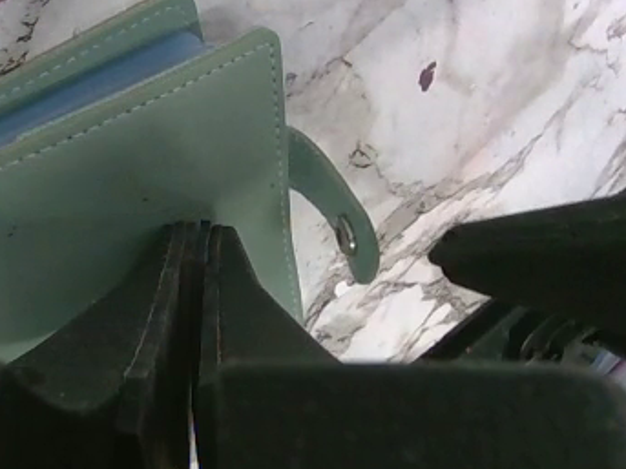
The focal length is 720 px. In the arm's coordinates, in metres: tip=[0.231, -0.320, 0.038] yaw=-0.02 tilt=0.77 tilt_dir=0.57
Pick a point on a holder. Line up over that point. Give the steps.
Holder: pixel (97, 179)
Going straight down, the gripper lands at: (131, 191)
Error right in the picture ≈ -0.019 m
Error up in the picture ≈ 0.021 m
Picture right, in the arm's axes = (cos(yaw), sin(yaw)) = (cos(-0.02), sin(-0.02)) = (1.000, -0.020)
Picture up, in the arm's axes = (-sin(yaw), cos(yaw)) = (0.020, 1.000)
Move = error right * picture right + error up * picture up = -0.019 * (1.000, -0.020) + 0.021 * (0.020, 1.000) = (-0.019, 0.021) m
Target = tip + move = (0.231, -0.320) + (-0.019, 0.021) = (0.212, -0.299) m
Length of the move = sqrt((-0.019)^2 + 0.021^2) = 0.028 m
Already lined up (within 0.02 m)? 0.028 >= 0.02, so no
